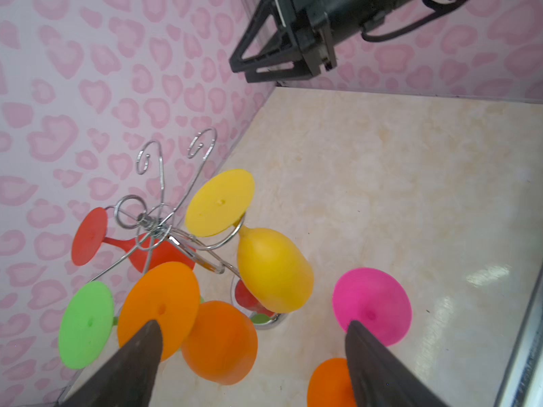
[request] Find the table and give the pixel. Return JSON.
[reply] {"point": [409, 176]}
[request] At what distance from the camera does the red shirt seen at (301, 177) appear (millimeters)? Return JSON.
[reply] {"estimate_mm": null}
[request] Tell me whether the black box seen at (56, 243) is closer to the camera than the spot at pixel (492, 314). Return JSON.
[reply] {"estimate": null}
